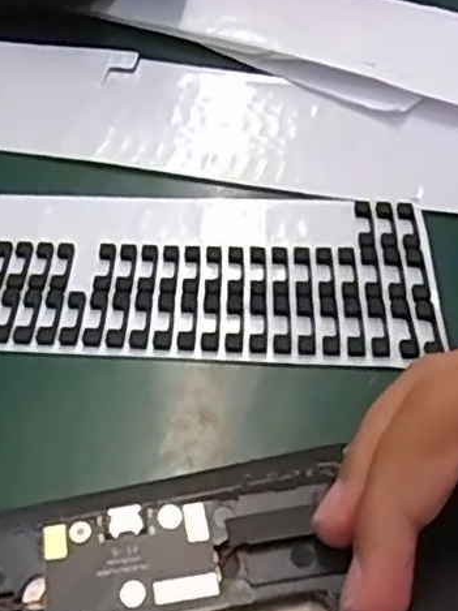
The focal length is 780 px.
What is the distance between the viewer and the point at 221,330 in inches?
9.05

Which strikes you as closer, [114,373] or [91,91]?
[114,373]

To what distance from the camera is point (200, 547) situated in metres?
0.173

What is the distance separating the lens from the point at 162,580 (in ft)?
0.553

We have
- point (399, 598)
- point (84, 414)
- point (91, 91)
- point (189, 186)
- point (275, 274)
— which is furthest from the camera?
point (91, 91)

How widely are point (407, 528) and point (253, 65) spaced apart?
0.216 meters

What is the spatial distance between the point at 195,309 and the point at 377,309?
5.4 centimetres

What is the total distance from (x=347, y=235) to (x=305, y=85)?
8.4 centimetres

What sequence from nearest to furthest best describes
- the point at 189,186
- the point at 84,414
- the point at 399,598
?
the point at 399,598 < the point at 84,414 < the point at 189,186

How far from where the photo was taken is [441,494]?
0.158 metres

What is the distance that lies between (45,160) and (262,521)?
0.532ft

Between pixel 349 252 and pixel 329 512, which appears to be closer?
pixel 329 512

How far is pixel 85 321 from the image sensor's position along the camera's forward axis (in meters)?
0.231

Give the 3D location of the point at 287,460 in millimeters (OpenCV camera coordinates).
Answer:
(14, 37, 195)

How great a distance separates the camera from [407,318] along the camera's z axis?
233 mm

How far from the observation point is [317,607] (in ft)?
0.551

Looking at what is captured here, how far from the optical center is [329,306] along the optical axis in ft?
0.774

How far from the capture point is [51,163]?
0.919 feet

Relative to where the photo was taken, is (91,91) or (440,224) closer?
(440,224)

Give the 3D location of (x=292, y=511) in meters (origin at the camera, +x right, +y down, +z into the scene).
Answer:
(0.014, 0.046, 0.180)

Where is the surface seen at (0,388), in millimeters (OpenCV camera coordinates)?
(-65, 24, 220)

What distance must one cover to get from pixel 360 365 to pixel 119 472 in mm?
73
